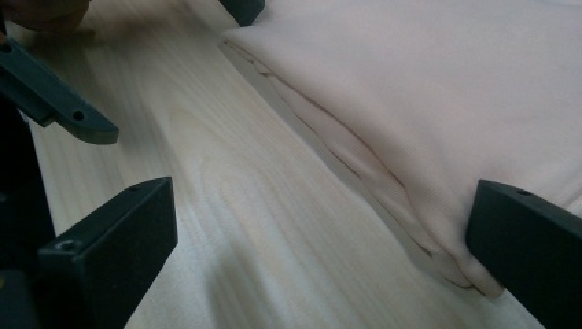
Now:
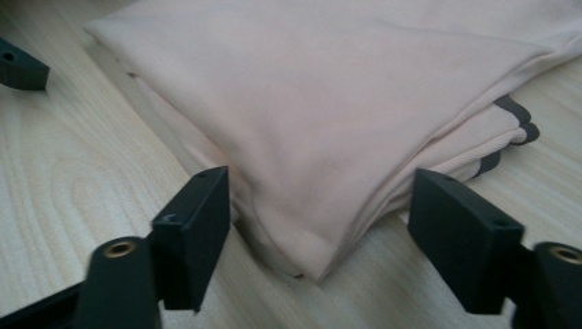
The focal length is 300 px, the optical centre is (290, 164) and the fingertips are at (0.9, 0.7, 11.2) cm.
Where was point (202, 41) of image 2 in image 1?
[337, 40]
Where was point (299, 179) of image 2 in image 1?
[468, 188]
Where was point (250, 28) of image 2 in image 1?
[385, 22]
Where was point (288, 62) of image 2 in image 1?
[434, 58]
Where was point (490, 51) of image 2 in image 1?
out of view
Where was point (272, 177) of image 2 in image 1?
[445, 186]
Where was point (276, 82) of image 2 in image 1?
[425, 82]
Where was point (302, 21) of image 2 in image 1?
[442, 11]
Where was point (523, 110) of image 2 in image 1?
out of view
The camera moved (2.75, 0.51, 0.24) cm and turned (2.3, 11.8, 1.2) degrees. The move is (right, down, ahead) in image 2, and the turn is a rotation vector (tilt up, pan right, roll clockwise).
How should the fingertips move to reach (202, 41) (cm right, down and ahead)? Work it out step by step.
Match in image 1: (337, 40)
Lens distortion: small
Corrected for the turn = (337, 40) rotated by (-2.3, -11.8, -1.2) degrees = (272, 55)
Disparity in x = 272 - 202 = 70 px
Pixels from centre = 272 - 290 = -18 px
Depth = (focal length × move right - pixels from centre × move ahead) / disparity = (300 × 2.75 - (-18) × 0.24) / 70 = (825 - (-4.32)) / 70 = 829.32 / 70 = 11.8 cm
Right of the camera = (x - centre x) × depth / focal length = (202 - 290) × 11.8 / 300 = -3.5 cm
Down from the camera = (y - centre y) × depth / focal length = (41 - 164) × 11.8 / 300 = -4.8 cm
Offset = (right, down, depth) - fingertips = (-3.5, -4.8, 11.8) - (0.9, 0.7, 11.2) = (-4.4, -5.5, 0.6) cm
Between the fingers? no
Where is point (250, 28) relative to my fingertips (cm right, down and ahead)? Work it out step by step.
Match in image 1: (385, 22)
Lens distortion: small
Corrected for the turn = (385, 22) rotated by (-2.3, -11.8, -1.2) degrees = (317, 41)
Disparity in x = 317 - 250 = 67 px
Pixels from centre = 317 - 290 = 27 px
Depth = (focal length × move right - pixels from centre × move ahead) / disparity = (300 × 2.75 - 27 × 0.24) / 67 = (825 - 6.48) / 67 = 818.52 / 67 = 12.2 cm
Right of the camera = (x - centre x) × depth / focal length = (250 - 290) × 12.2 / 300 = -1.6 cm
Down from the camera = (y - centre y) × depth / focal length = (28 - 164) × 12.2 / 300 = -5.5 cm
Offset = (right, down, depth) - fingertips = (-1.6, -5.5, 12.2) - (0.9, 0.7, 11.2) = (-2.5, -6.2, 1.0) cm
Between the fingers? no
